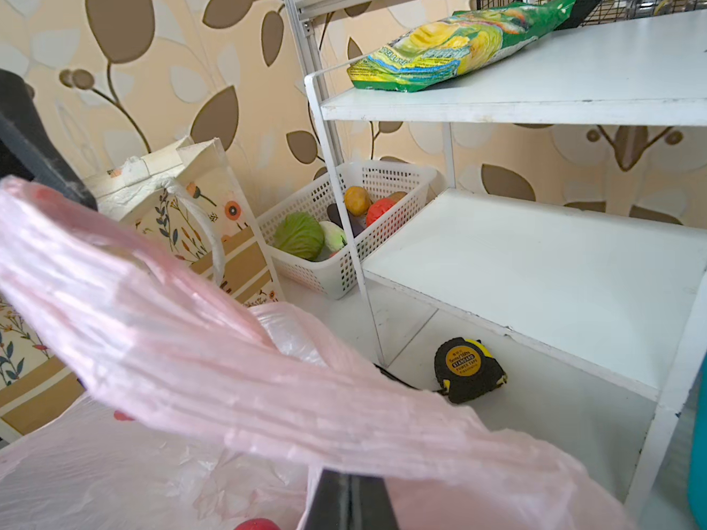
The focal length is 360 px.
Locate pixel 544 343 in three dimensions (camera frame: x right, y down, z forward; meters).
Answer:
(0.149, 0.057, 0.283)

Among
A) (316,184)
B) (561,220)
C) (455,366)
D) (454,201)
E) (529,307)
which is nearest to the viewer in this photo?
(529,307)

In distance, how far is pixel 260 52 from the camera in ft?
2.358

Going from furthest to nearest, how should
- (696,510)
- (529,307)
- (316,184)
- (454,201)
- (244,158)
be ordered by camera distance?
(316,184), (244,158), (454,201), (529,307), (696,510)

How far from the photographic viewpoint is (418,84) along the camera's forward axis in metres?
0.267

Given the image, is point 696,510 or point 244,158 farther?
point 244,158

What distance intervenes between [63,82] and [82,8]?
0.340ft

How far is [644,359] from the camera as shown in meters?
0.254

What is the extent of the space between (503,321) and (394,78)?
21.0cm

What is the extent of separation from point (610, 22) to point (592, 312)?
0.245m

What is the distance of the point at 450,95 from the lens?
0.801 ft

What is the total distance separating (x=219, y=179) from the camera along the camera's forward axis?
49.1cm

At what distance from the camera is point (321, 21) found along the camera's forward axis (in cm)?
72.7

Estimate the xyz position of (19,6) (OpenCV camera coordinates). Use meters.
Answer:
(-0.446, -0.323, 0.466)

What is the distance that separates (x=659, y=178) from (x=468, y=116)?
0.437m

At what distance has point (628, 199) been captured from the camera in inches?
20.82

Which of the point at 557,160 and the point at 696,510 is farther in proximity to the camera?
the point at 557,160

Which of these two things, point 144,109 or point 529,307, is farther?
point 144,109

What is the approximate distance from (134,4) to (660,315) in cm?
76.9

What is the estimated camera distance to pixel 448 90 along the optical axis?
0.255 meters

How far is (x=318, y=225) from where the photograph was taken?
72.0 cm

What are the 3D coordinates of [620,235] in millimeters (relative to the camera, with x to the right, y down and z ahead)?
(263, -28, 356)

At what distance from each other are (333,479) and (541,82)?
23.8cm
